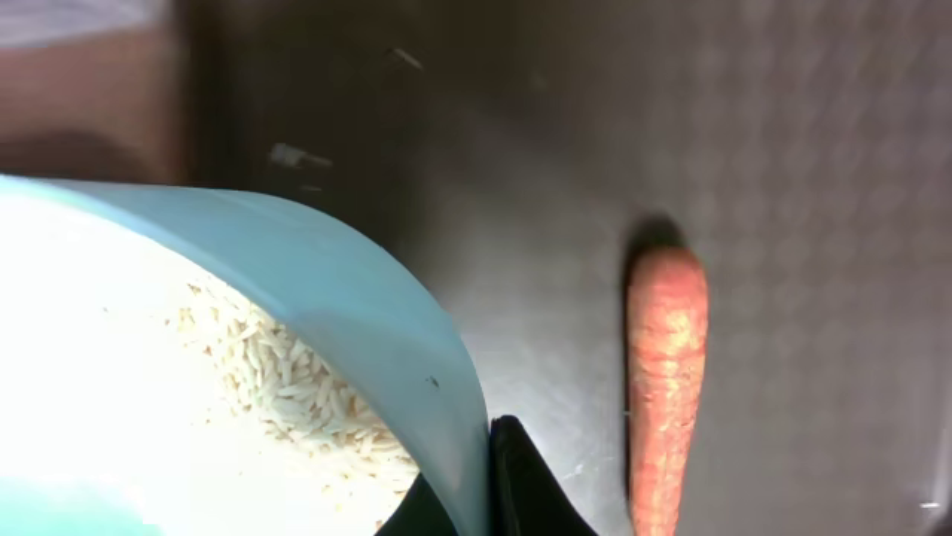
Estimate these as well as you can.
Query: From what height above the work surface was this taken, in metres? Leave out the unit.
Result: 0.177
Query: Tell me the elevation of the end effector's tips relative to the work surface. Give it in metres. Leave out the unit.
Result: 0.089
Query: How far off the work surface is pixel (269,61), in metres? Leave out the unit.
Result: 0.000
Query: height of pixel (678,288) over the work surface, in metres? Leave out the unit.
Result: 0.024
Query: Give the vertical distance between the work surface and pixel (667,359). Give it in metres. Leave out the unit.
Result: 0.024
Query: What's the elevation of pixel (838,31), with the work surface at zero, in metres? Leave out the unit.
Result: 0.000
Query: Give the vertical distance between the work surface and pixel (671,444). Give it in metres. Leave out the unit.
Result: 0.021
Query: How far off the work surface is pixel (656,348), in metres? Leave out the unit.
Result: 0.023
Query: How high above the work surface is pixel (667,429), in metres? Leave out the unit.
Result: 0.022
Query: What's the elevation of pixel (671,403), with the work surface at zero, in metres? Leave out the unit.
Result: 0.023
